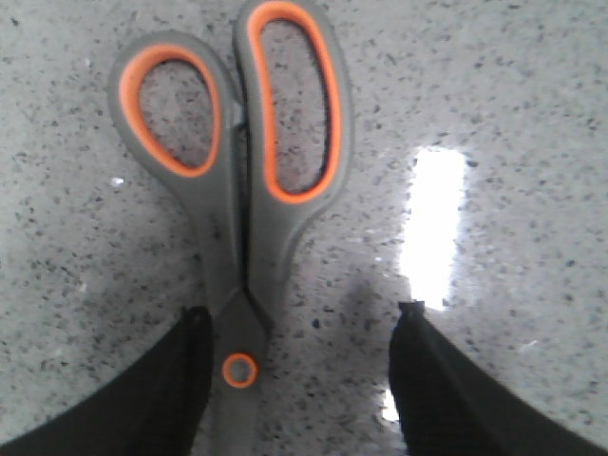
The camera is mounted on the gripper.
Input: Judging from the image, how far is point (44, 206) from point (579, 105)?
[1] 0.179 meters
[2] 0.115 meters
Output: 1
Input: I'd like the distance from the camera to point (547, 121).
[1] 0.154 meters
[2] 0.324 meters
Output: 1
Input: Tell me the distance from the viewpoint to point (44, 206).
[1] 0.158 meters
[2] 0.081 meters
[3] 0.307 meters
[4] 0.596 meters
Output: 1
